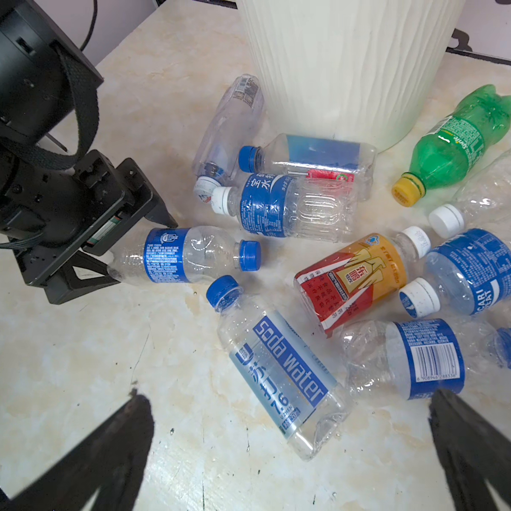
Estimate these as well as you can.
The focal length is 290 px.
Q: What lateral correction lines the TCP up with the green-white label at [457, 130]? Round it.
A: 18 cm right
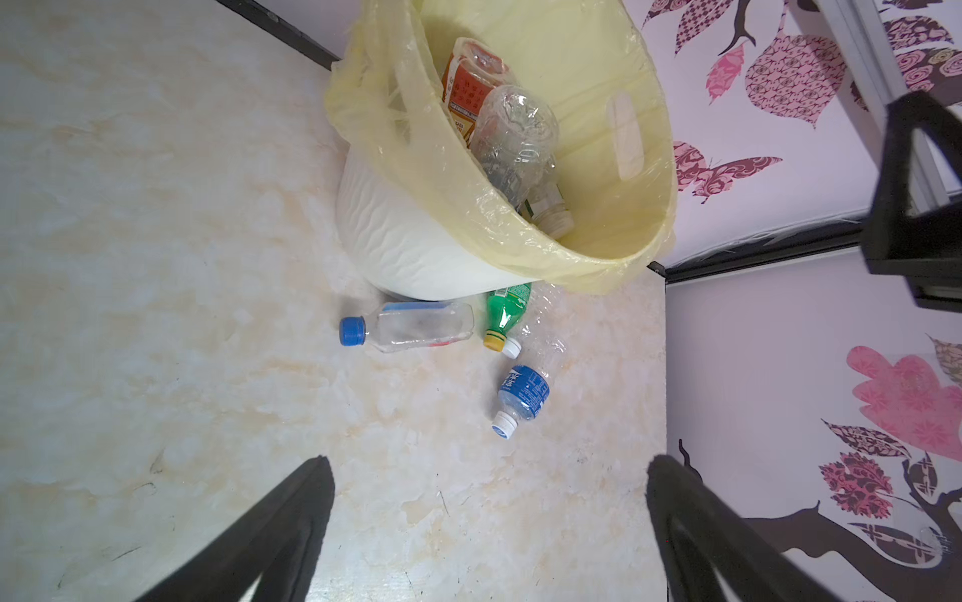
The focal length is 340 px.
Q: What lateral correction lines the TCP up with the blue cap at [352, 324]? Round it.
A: 15 cm left
